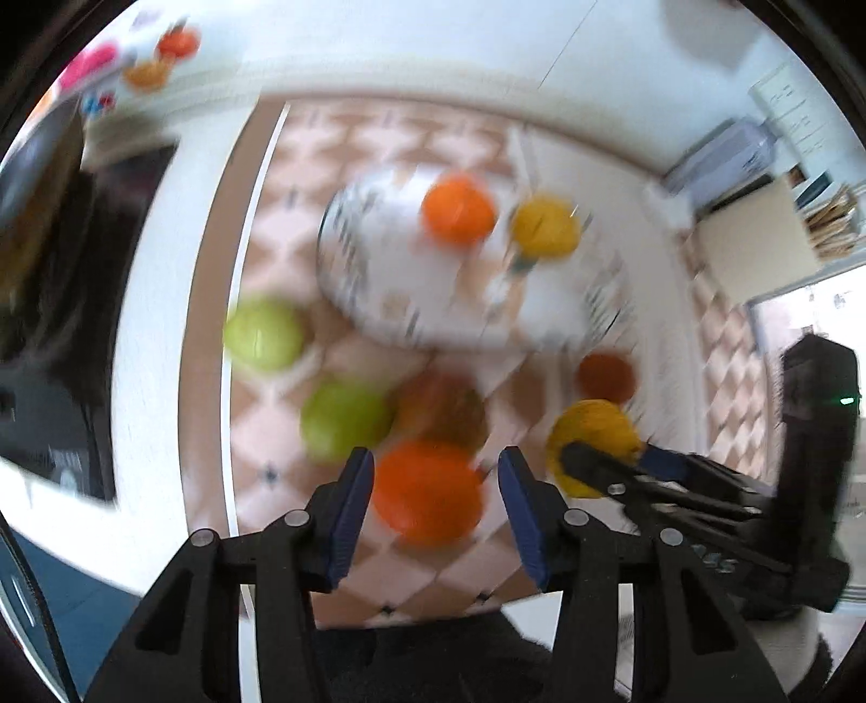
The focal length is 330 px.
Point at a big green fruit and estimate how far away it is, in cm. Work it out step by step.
Location: (344, 416)
Opposite edges: (302, 438), (382, 396)
Size in the image = √((382 − 302)² + (438 − 396)²) = 90 px
Real size ≈ 5.8 cm
Depth = focal length × real size / size in the image = 330 × 5.8 / 90 = 21.3 cm
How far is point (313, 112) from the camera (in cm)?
27.1
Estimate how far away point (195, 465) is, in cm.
20.4
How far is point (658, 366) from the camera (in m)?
0.318
